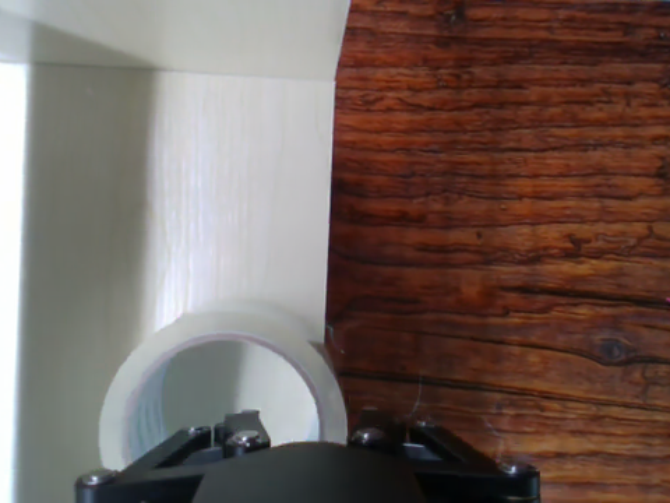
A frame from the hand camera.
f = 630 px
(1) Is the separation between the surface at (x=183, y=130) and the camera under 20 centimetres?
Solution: no
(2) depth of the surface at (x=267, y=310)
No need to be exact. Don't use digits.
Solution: thirty-one centimetres
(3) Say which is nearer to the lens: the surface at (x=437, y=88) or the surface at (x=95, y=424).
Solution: the surface at (x=95, y=424)
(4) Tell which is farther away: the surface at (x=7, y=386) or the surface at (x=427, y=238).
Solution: the surface at (x=427, y=238)
